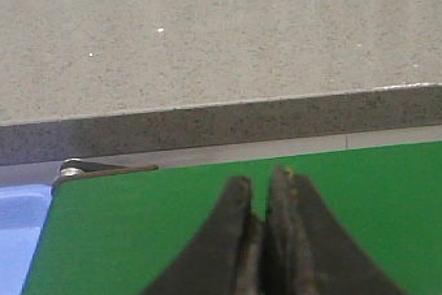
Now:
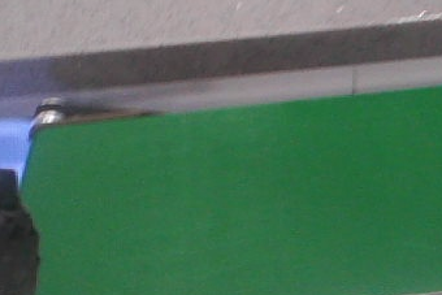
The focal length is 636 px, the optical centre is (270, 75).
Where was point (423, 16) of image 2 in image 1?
[405, 84]
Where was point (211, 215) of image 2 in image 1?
hidden
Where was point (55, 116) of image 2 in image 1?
[76, 171]
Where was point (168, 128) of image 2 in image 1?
[178, 178]
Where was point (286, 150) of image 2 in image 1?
hidden
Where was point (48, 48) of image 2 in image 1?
[75, 112]
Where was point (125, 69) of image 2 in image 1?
[141, 132]
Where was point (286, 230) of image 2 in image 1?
hidden
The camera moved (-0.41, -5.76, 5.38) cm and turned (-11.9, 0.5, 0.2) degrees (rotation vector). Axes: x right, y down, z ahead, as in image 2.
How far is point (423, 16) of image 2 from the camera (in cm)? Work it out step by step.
In image 1: (405, 84)
Lens distortion: small
Corrected for the turn = (405, 84) rotated by (11.9, -0.5, -0.2) degrees = (401, -50)
Parallax in y = -50 - 16 = -66 px
Pixels from centre = -50 - 75 = -125 px
Depth = (focal length * move down - pixels from centre * move ahead) / parallax = (636 * (-5.76) - (-125) * 5.38) / (-66) = (-3663.36 - (-672.5)) / (-66) = -2990.86 / (-66) = 45.3 cm
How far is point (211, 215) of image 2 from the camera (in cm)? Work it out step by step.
In image 1: hidden, so can't triangulate
Estimated depth ≈ 37.2 cm
